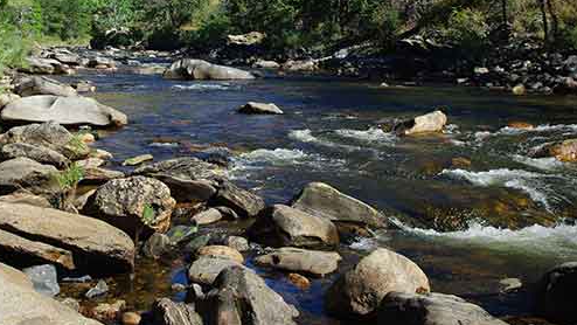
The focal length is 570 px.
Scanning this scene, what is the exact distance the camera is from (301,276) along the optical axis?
7.11 m

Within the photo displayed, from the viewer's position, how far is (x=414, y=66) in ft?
109

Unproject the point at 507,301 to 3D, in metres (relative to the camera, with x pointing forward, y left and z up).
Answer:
(6.42, -2.42, -1.53)

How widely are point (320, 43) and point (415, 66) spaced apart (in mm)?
13982

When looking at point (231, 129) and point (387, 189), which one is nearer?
point (387, 189)

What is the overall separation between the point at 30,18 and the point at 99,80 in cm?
5290

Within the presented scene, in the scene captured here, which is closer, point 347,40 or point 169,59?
point 347,40

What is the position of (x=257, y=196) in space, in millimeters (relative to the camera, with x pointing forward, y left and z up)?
(9909, 530, -585)

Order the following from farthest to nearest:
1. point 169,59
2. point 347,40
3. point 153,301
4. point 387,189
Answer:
point 169,59, point 347,40, point 387,189, point 153,301

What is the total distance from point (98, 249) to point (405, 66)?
29.1 metres

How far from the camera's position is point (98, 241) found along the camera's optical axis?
6.94 metres

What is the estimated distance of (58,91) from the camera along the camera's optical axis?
2162 centimetres

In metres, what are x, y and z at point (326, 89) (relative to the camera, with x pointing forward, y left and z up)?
(27.37, -1.82, 3.51)

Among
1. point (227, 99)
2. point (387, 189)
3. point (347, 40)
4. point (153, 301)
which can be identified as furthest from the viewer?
point (347, 40)

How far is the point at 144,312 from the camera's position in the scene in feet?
20.1

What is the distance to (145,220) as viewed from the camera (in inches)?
318

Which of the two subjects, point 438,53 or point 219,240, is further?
point 438,53

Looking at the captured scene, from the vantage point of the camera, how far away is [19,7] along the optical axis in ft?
207

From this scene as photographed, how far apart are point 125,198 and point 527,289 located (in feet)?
17.5

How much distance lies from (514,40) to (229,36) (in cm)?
3067

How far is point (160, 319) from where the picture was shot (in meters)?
5.63

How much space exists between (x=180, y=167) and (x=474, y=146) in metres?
7.36

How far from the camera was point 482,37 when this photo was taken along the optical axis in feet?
105
